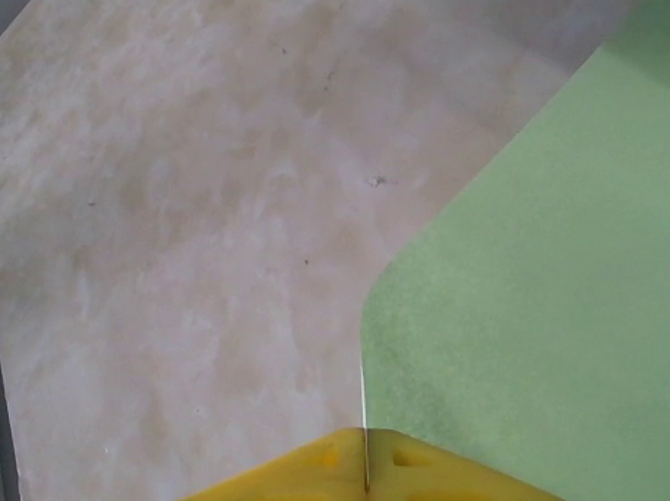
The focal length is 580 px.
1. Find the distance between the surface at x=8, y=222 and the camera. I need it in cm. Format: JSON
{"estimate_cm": 33.0}
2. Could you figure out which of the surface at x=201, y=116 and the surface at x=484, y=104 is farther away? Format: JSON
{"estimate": "surface at x=201, y=116"}
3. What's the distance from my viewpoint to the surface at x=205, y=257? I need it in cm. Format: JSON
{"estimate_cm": 21.8}
